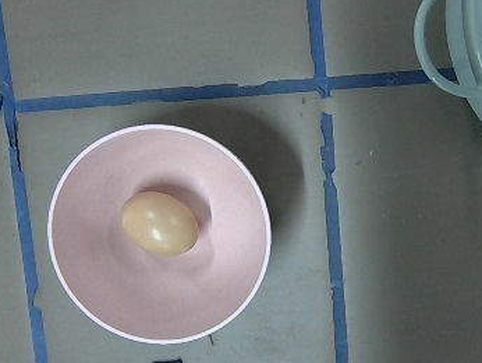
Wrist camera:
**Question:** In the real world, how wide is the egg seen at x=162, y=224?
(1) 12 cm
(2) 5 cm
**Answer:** 2

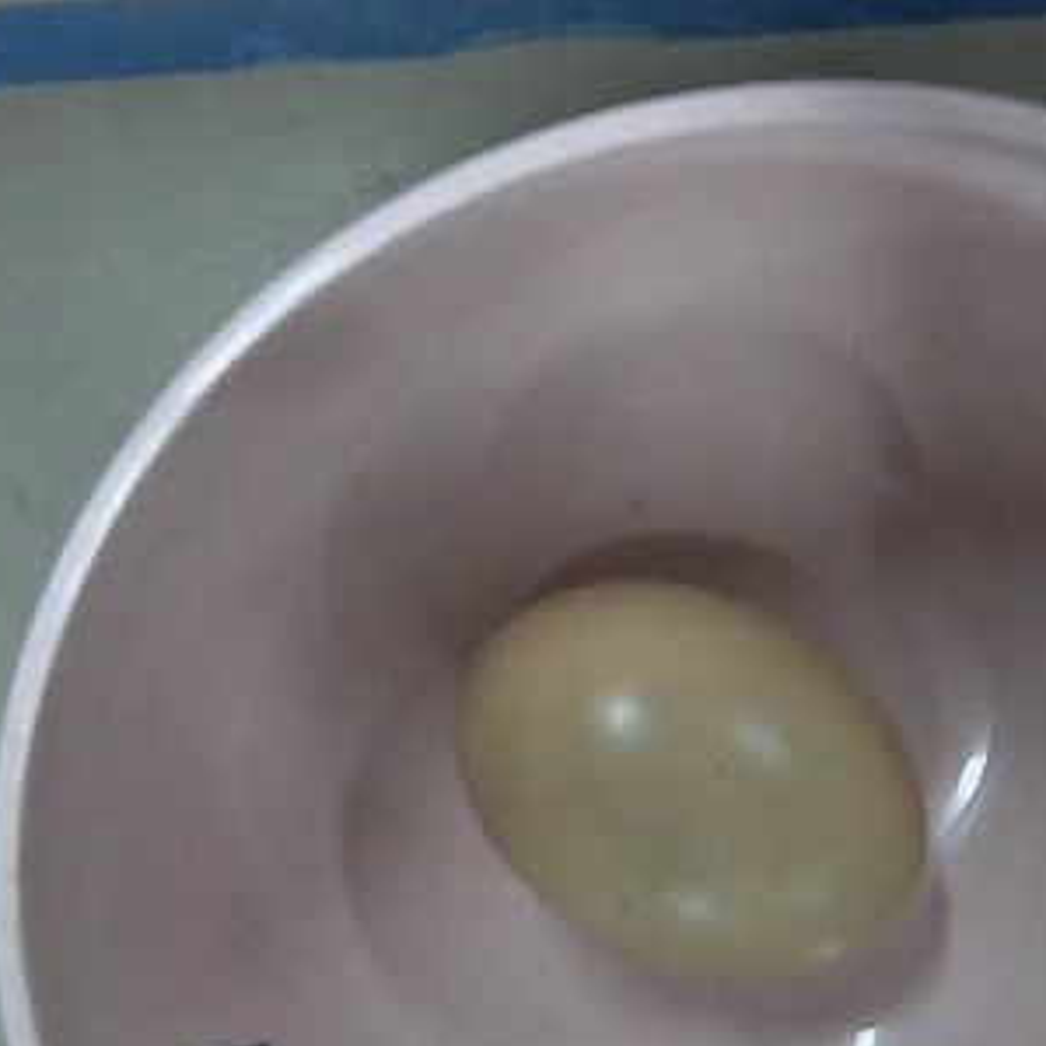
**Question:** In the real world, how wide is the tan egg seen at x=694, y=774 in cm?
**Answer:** 5 cm.

